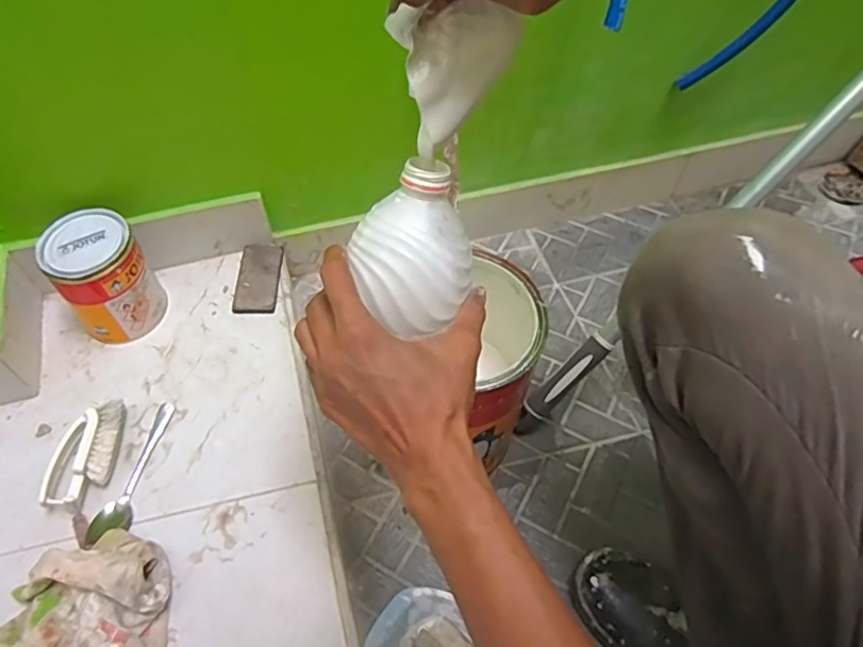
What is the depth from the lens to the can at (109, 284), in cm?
74.2
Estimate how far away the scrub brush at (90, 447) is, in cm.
65.9
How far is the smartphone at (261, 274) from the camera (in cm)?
80.8
